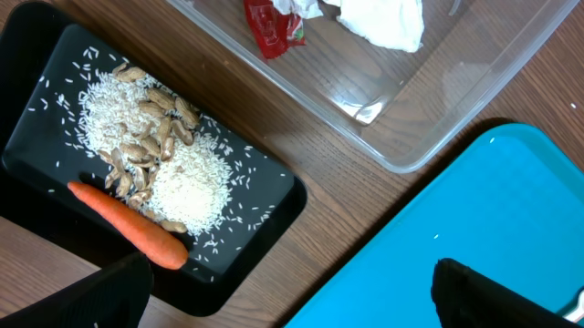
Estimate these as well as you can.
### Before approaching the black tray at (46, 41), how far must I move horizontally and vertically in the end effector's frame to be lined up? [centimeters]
Left 20.9 cm, up 5.7 cm

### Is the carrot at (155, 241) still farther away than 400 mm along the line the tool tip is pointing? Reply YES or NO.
NO

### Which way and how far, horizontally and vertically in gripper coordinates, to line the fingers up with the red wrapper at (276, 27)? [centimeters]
Left 1.2 cm, up 6.7 cm

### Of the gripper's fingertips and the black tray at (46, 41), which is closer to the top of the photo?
The black tray at (46, 41)

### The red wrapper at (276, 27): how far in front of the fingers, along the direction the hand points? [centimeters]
18.0 cm

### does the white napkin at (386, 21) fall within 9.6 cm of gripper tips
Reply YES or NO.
NO

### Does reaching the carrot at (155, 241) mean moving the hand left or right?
Left

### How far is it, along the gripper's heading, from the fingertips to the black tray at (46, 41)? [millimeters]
198 mm

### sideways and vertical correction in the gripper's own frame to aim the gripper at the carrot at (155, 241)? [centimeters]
Left 13.7 cm, down 12.7 cm

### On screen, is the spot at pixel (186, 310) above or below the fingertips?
Below

